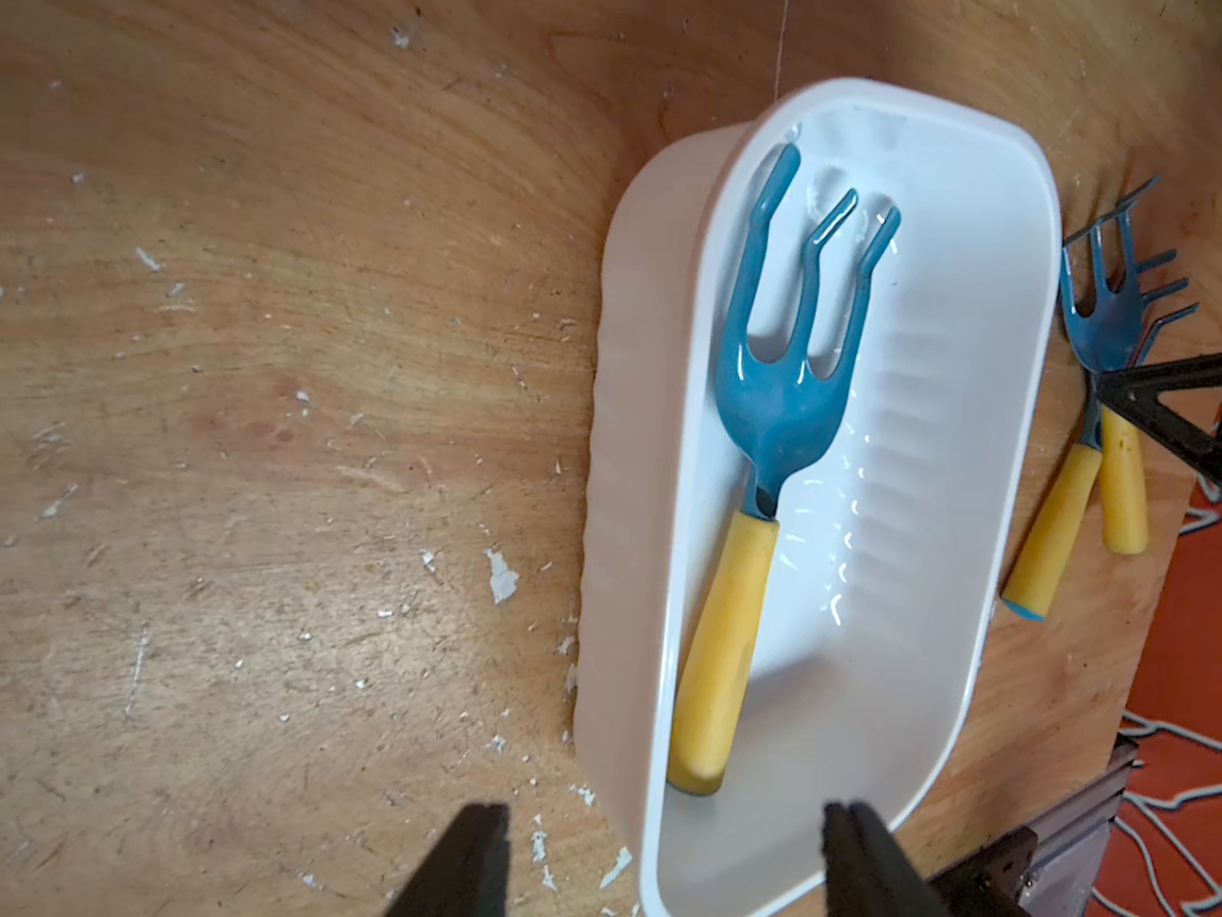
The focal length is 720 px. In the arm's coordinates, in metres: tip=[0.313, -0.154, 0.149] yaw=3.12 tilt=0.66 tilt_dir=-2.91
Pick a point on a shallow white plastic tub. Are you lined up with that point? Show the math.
Shallow white plastic tub: pixel (897, 511)
Going straight down, the gripper lands at: (364, 504)
Offset right in the image ≈ 0.203 m
Offset up in the image ≈ -0.047 m
Image right, in the arm's axes = (cos(yaw), sin(yaw)) = (cos(3.12), sin(3.12)) = (-1.000, 0.022)
Image up, in the arm's axes = (-sin(yaw), cos(yaw)) = (-0.022, -1.000)
Move = offset right × image right + offset up × image up = 0.203 × (-1.000, 0.022) + (-0.047) × (-0.022, -1.000) = (-0.202, 0.051) m
New position = tip + move = (0.313, -0.154) + (-0.202, 0.051) = (0.111, -0.103) m
Length of the move = √((-0.202)² + 0.051²) = 0.208 m
Lined up (within 0.02 m)? 0.208 ≥ 0.02, so no
